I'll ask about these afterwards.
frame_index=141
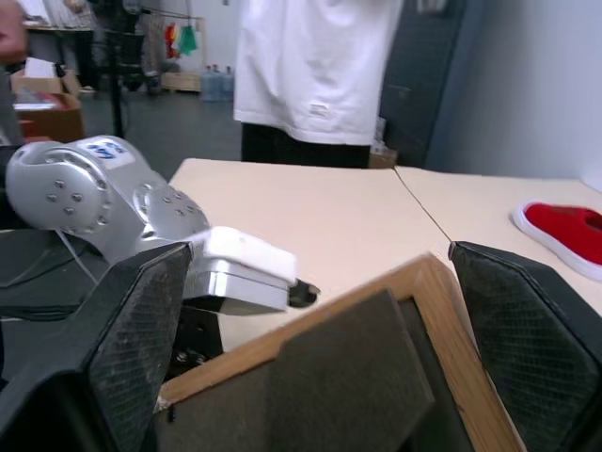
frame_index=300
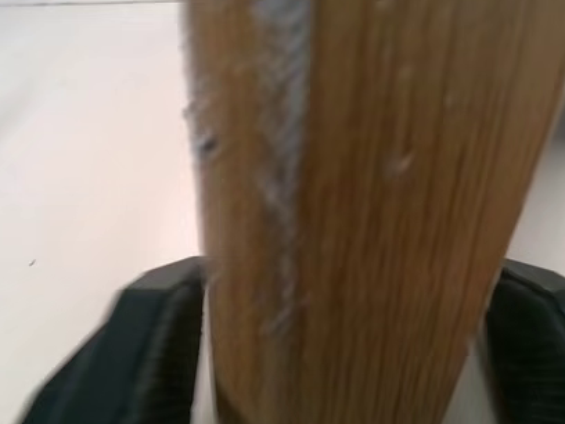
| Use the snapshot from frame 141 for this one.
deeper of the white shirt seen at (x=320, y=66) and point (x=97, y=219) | white shirt seen at (x=320, y=66) |
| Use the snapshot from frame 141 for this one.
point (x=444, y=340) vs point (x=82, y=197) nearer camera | point (x=444, y=340) |
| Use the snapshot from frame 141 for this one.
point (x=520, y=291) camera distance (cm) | 7.4 |
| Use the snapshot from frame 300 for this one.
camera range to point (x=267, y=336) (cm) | 6.2 |
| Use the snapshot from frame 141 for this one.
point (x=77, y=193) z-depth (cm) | 20.6 |
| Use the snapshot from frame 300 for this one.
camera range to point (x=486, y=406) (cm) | 8.9 |
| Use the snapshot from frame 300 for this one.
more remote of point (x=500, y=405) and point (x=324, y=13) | point (x=500, y=405) |
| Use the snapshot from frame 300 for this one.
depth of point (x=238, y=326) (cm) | 6.4 |
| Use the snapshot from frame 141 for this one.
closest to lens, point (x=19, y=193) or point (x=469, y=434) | point (x=469, y=434) |
